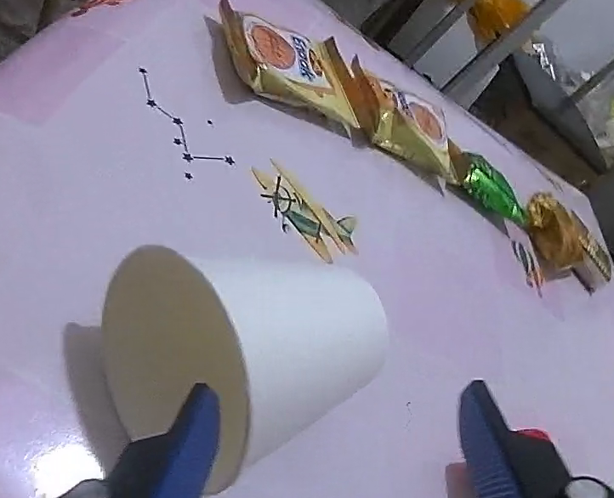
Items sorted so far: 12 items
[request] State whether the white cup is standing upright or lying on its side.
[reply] Lying on its side
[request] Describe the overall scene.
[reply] A pale pink surface decorated with printed pictures holds a white cup and a row of shiny wrapped snacks, mostly gold with one green. Dark gripper fingers reach in from the bottom edge, with a bit of a red object near the right one. Some metal bars and clutter are visible in the background at the top right.
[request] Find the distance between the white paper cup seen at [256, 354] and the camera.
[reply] 127 millimetres.
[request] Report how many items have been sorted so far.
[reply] 12 items
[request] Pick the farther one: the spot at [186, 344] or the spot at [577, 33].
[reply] The spot at [577, 33], I'd say.
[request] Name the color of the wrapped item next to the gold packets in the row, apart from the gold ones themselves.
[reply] A shiny green wrapped item
